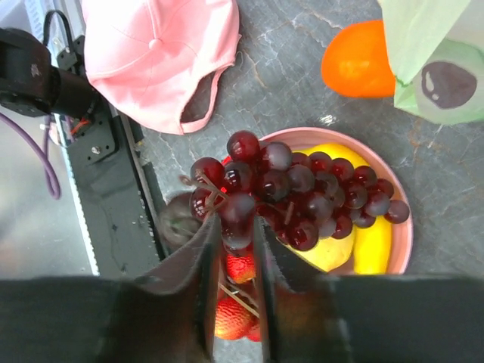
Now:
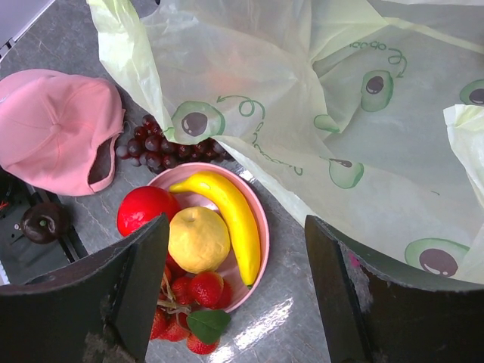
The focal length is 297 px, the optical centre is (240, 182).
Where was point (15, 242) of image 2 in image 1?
[90, 165]
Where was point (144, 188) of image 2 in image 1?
hidden
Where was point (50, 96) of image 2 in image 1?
[158, 0]
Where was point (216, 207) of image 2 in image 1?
hidden
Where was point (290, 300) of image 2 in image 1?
hidden
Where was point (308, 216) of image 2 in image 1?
moved
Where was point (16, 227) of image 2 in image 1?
[93, 150]
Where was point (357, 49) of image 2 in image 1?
out of view
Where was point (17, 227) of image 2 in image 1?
[95, 150]
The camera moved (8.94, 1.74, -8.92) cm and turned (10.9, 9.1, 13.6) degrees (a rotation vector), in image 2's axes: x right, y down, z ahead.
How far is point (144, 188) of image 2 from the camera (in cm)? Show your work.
Match in image 1: hidden, so can't triangulate
Estimated depth ≈ 37.2 cm
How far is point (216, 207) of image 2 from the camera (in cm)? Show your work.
Match in image 1: hidden, so can't triangulate
Estimated depth ≈ 38.6 cm
